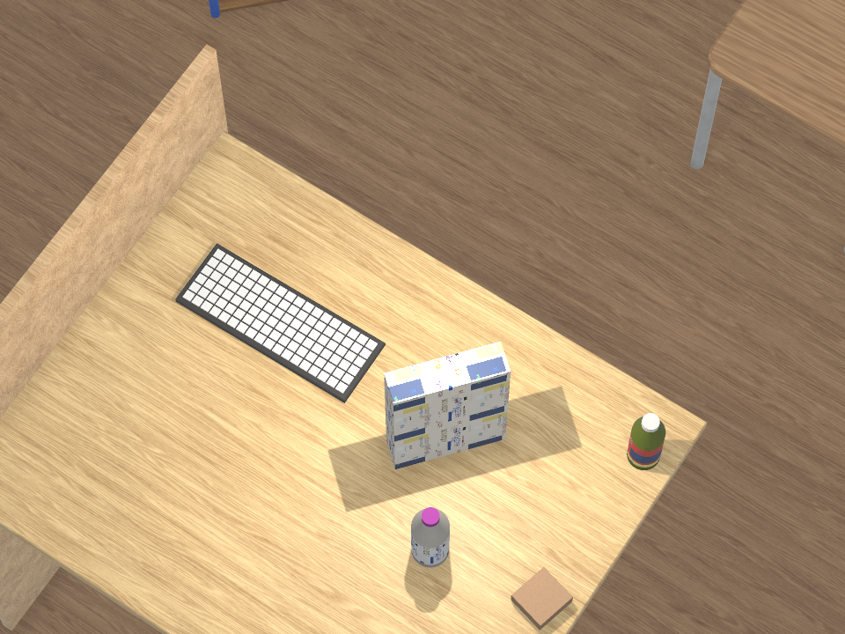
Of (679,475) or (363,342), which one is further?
(679,475)

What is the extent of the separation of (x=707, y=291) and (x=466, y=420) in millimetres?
1295

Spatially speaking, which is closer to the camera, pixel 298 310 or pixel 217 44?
pixel 298 310

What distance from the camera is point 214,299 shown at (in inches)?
183.23

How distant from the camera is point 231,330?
182.43 inches

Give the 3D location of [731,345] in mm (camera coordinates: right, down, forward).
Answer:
(648, 60, 5538)

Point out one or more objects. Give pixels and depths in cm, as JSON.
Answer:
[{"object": "box", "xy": [446, 405], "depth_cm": 433.7}]

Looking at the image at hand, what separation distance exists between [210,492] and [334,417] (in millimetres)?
251

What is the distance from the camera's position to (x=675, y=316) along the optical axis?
5.565 metres

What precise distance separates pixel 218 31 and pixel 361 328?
140.8cm

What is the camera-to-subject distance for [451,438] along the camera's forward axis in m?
4.483

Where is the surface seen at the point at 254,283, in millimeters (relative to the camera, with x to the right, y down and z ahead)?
(-297, -60, 4669)

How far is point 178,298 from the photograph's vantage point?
15.282ft

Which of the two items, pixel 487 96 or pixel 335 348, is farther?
pixel 487 96

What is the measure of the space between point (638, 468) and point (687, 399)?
97.1cm

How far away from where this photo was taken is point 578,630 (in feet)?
17.364

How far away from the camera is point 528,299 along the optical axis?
5580mm

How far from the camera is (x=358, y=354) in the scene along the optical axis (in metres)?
4.616
